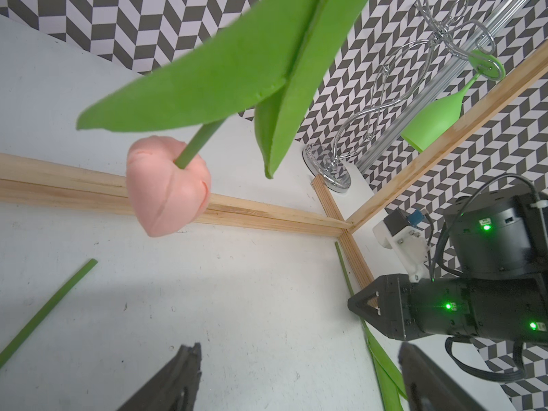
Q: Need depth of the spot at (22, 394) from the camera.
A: Roughly 5.3 in from the viewpoint.
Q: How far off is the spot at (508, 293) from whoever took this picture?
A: Around 6.8 in.
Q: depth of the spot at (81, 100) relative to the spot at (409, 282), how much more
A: Something like 2.1 in.
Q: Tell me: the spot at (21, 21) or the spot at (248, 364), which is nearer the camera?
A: Going with the spot at (248, 364).
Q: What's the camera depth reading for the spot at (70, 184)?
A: The camera is 7.6 in from the spot at (70, 184).
